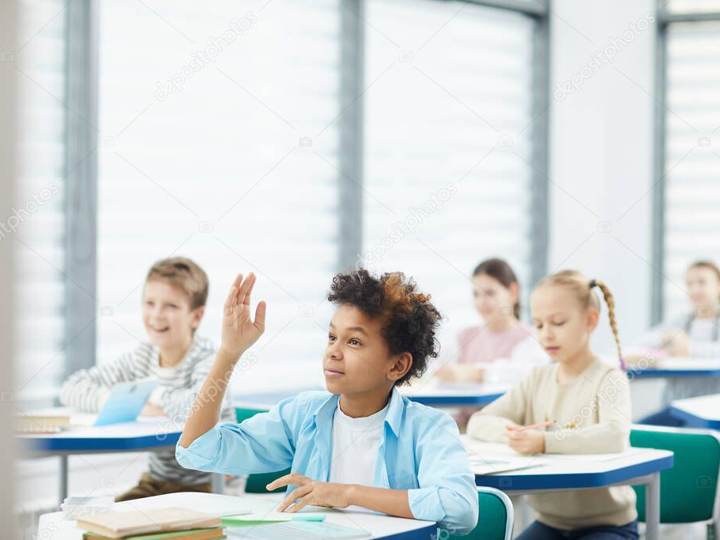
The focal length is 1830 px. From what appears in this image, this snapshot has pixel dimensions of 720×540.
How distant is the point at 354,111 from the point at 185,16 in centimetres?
171

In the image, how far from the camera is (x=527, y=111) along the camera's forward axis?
11795mm

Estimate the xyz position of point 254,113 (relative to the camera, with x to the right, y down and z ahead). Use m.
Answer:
(-0.52, -0.77, 9.05)

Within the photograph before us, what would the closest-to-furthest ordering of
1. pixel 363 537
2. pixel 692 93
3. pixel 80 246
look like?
1. pixel 363 537
2. pixel 80 246
3. pixel 692 93

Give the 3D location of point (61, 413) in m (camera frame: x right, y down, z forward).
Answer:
(-0.92, 0.44, 5.65)

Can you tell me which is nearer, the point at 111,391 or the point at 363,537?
the point at 363,537

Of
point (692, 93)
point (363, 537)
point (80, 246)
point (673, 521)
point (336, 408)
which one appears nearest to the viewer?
point (363, 537)

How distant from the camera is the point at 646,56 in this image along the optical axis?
11521mm

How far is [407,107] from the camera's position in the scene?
10.4 m

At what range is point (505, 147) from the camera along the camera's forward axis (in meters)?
11.5

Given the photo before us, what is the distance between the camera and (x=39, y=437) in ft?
15.9

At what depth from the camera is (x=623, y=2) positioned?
1127 cm

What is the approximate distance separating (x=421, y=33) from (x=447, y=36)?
291mm

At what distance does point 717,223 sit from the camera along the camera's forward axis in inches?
447

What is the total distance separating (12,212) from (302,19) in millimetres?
8529

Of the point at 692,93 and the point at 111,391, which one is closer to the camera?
the point at 111,391

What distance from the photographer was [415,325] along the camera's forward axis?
12.2 ft

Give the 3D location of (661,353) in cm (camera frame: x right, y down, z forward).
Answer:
(155, 43, 942)

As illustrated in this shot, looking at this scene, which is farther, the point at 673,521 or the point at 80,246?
the point at 80,246

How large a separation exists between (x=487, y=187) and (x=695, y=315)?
154 cm

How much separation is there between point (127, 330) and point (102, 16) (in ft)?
4.65

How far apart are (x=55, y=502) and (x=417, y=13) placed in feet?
12.9

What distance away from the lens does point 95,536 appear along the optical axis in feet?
9.02
